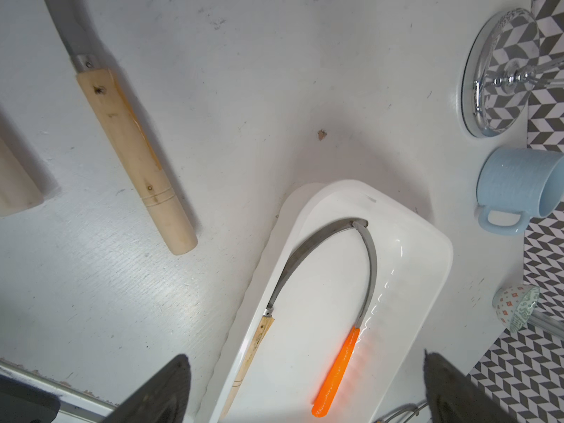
Input: Is the wooden-handled sickle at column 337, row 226 sitting left or right of the wooden handle at column 109, row 103 in the photo?
Output: Right
Input: Please determine whether the orange handle at column 330, row 386 exceeds 600 mm in straight-line distance from the gripper's fingertips.
Output: Nope
Input: Along the camera's depth axis, is the wooden-handled sickle closer or farther than the wooden handle at column 109, row 103?
Output: Farther
Input: Relative to where the wooden handle at column 109, row 103 is in the frame, is the orange handle at column 330, row 386 up or down?
Output: Down
Input: To get the wooden-handled sickle onto the wooden handle at column 109, row 103, is the required image direction down or up?
Output: Up
